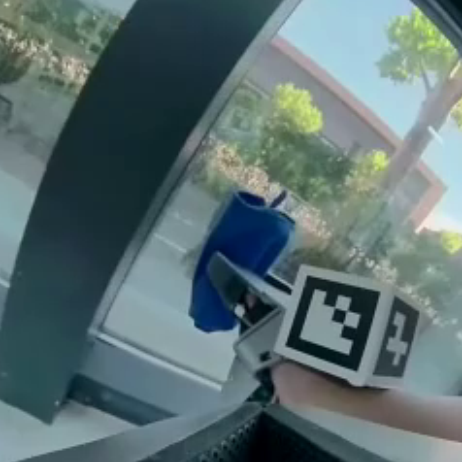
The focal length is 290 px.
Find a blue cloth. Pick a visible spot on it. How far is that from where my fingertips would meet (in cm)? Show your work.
Where the fingertips would meet: pixel (275, 397), depth ≈ 11.0 cm
Blue cloth: pixel (251, 231), depth ≈ 27.4 cm
Ahead = object depth − fingertip depth = 27.4 − 11.0 = 16.4 cm
Right of the fingertips ≈ -1.2 cm
Down from the fingertips ≈ -8.3 cm
Total distance = √(ahead² + right² + down²) = √(16.4² + (-1.2)² + (-8.3)²) = 18.4 cm
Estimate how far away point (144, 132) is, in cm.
17.2
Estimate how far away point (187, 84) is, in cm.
16.3
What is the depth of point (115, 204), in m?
0.189
